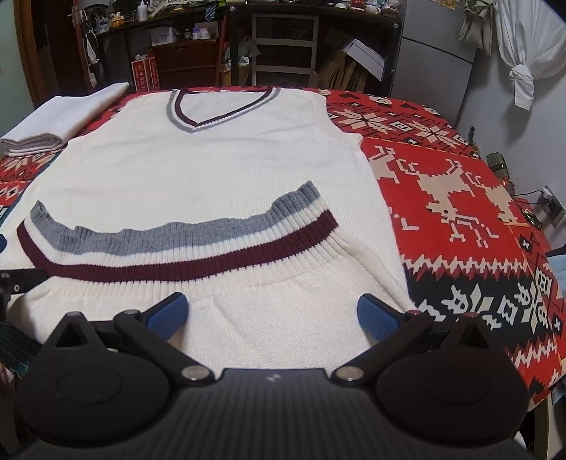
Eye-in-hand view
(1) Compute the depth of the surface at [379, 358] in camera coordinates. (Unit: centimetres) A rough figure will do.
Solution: Around 6cm.
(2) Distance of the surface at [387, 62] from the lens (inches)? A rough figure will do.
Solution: Roughly 47in.
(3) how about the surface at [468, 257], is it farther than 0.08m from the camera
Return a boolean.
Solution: true
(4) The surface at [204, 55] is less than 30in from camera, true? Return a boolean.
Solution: false
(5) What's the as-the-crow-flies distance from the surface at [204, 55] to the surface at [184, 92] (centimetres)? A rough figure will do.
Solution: Roughly 131cm.
